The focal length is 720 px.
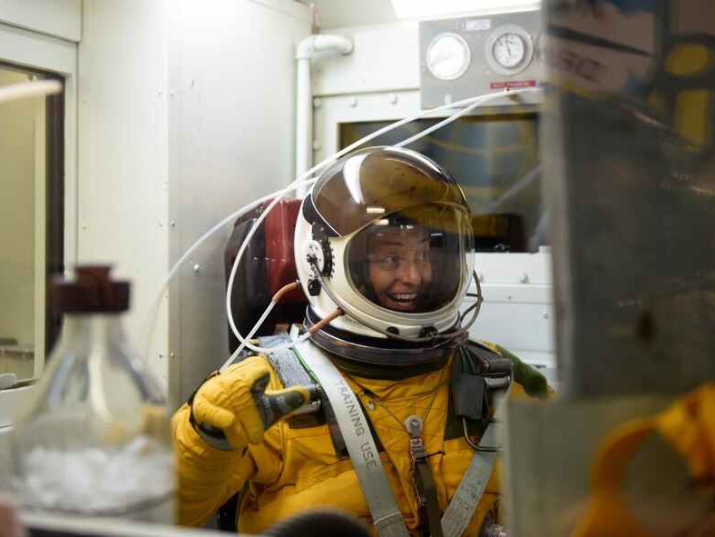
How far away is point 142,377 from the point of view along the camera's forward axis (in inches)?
35.8

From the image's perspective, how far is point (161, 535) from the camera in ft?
2.16

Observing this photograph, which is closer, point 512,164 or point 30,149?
point 30,149

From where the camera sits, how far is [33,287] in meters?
2.06

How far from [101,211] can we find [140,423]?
1480 millimetres

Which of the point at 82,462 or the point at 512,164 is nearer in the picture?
the point at 82,462

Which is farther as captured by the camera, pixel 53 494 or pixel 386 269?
pixel 386 269

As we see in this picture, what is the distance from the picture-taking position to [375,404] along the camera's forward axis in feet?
6.20

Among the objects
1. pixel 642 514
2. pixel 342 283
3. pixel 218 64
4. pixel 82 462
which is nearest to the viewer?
pixel 642 514

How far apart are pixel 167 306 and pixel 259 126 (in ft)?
2.60

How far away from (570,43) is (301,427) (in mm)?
1292

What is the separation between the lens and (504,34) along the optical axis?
2.55 meters

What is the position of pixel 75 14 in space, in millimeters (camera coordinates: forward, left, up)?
(2192, 860, 773)

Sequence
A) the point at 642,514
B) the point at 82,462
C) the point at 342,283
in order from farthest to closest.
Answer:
the point at 342,283 → the point at 82,462 → the point at 642,514

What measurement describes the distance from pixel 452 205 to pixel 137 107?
101 centimetres

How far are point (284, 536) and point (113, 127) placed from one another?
1658mm

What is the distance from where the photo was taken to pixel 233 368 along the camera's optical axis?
183 centimetres

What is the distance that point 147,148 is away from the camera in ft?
7.21

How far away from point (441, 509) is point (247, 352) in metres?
0.69

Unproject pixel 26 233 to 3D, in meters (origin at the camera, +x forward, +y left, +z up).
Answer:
(2.08, 0.96, 0.10)

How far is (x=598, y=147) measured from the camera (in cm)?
73

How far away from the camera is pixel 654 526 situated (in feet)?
2.18

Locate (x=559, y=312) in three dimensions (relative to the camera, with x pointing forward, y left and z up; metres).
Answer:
(0.73, -0.21, -0.04)
